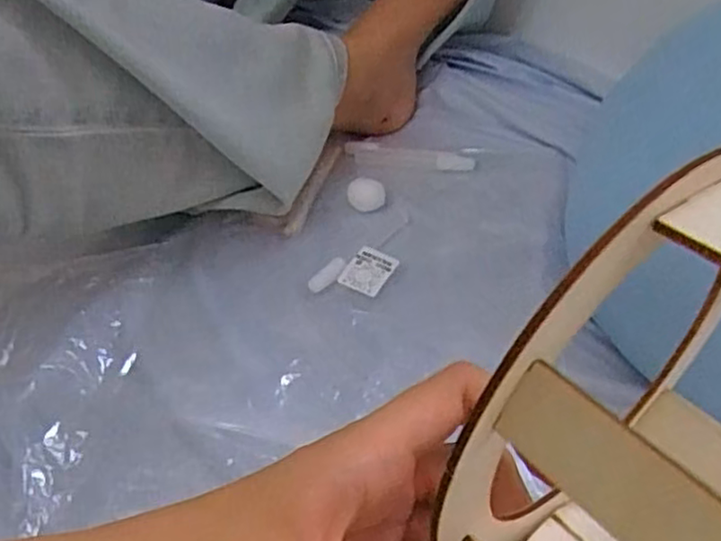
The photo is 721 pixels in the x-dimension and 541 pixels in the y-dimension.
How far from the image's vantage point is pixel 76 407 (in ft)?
1.32

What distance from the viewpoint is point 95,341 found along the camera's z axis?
1.423 ft

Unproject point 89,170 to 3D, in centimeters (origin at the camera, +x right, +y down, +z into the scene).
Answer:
(-16.3, -6.0, 40.3)

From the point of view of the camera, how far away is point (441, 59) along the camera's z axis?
61.3 centimetres

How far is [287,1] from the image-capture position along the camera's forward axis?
26.24 inches

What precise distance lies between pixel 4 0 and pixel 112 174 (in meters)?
0.12

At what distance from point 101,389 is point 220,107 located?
0.19m

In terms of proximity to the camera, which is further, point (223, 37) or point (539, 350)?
point (223, 37)

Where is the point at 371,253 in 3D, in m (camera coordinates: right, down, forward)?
(0.008, -0.012, 0.474)

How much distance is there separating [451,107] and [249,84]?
264 millimetres

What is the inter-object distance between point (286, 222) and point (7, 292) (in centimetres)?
19.6

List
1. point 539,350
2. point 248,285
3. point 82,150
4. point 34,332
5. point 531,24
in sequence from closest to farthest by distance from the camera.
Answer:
point 539,350 → point 82,150 → point 34,332 → point 248,285 → point 531,24

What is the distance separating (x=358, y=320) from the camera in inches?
17.84

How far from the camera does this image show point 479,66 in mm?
638

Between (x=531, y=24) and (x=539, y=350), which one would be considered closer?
(x=539, y=350)

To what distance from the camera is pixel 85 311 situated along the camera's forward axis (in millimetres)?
449

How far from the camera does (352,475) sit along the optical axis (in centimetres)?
18.6

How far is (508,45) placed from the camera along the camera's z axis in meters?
0.63

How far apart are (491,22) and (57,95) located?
1.301 feet

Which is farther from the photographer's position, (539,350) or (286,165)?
(286,165)

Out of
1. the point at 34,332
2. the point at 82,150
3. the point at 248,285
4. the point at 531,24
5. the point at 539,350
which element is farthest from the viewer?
the point at 531,24

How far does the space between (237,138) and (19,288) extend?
17.9 cm

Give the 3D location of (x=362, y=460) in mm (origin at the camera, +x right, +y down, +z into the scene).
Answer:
(0, 54, 189)
